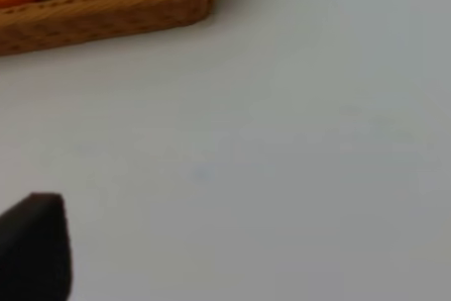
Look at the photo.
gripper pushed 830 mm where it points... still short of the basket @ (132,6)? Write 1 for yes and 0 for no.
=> 0
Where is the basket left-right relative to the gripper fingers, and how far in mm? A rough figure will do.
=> 118 left
